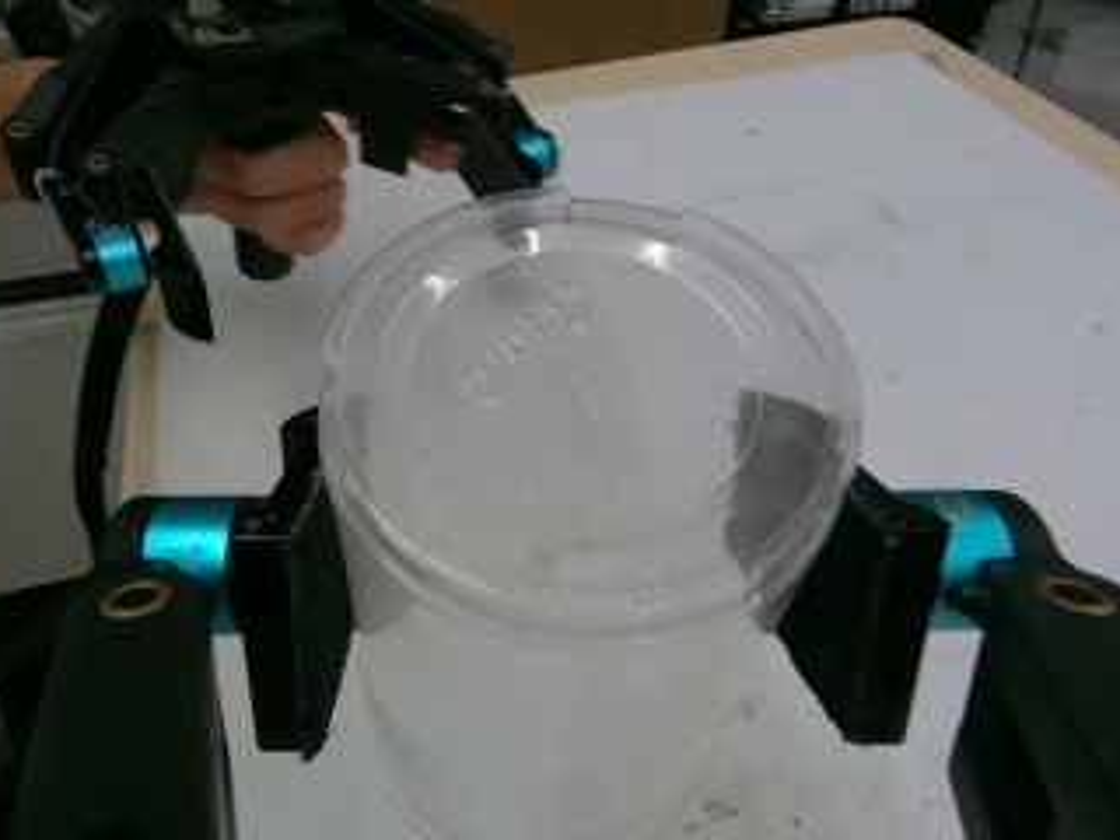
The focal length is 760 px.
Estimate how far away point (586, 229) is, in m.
0.093
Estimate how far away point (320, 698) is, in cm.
8.5
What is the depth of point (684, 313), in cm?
8.7
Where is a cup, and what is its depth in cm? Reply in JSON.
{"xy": [589, 411], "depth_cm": 8.2}
